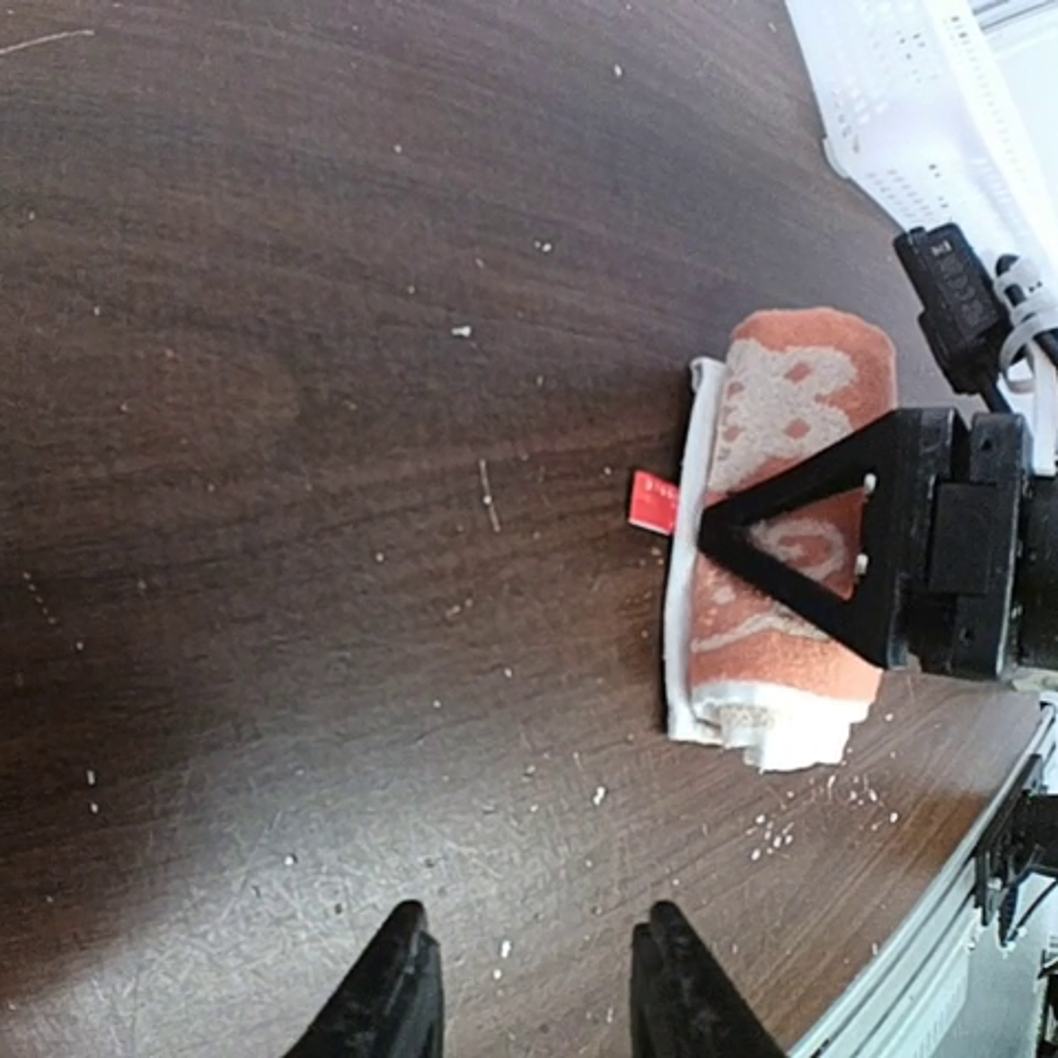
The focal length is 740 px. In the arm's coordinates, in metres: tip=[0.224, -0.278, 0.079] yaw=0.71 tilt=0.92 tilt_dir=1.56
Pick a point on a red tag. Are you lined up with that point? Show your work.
Red tag: at (655, 497)
Going straight down, the gripper lands at: (320, 851)
Offset right in the image ≈ 0.105 m
Offset up in the image ≈ 0.097 m
Image right, in the arm's axes = (cos(yaw), sin(yaw)) = (cos(0.71), sin(0.71)) = (0.758, 0.652)
Image up, in the arm's axes = (-sin(yaw), cos(yaw)) = (-0.652, 0.758)
Move = offset right * image right + offset up * image up = 0.105 * (0.758, 0.652) + 0.097 * (-0.652, 0.758) = (0.016, 0.142) m
Goal = tip + move = (0.224, -0.278) + (0.016, 0.142) = (0.240, -0.136) m
Length of the move = sqrt(0.016^2 + 0.142^2) = 0.143 m
Lined up (within 0.02 m)? 0.143 >= 0.02, so no
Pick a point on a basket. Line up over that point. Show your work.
Basket: at (924, 131)
Going straight down, the gripper lands at: (320, 851)
Offset right in the image ≈ 0.270 m
Offset up in the image ≈ 0.327 m
Image right, in the arm's axes = (cos(yaw), sin(yaw)) = (cos(0.71), sin(0.71)) = (0.758, 0.652)
Image up, in the arm's axes = (-sin(yaw), cos(yaw)) = (-0.652, 0.758)
Move = offset right * image right + offset up * image up = 0.270 * (0.758, 0.652) + 0.327 * (-0.652, 0.758) = (-0.009, 0.424) m
Goal = tip + move = (0.224, -0.278) + (-0.009, 0.424) = (0.215, 0.146) m
Length of the move = sqrt((-0.009)^2 + 0.424^2) = 0.424 m
Lined up before the move (within 0.02 m)? 0.424 >= 0.02, so no
